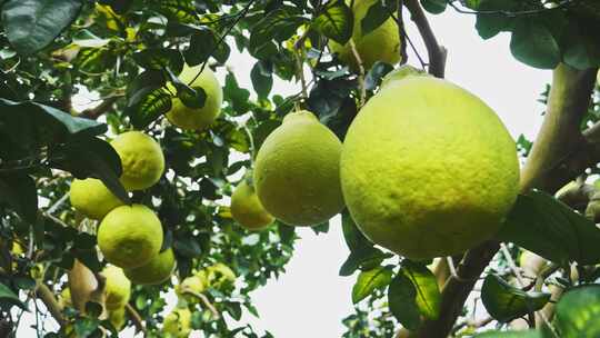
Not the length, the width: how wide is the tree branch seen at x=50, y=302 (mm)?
My estimate is 26 mm.
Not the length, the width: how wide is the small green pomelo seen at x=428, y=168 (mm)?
My estimate is 155 mm.
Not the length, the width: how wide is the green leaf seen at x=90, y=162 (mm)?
My estimate is 44 mm.
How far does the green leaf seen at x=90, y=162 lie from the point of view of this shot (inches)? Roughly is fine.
Depth: 38 in.
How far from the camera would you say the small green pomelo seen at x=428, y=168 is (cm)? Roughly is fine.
About 80 cm from the camera.
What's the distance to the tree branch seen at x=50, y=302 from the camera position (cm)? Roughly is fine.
Around 199 cm.
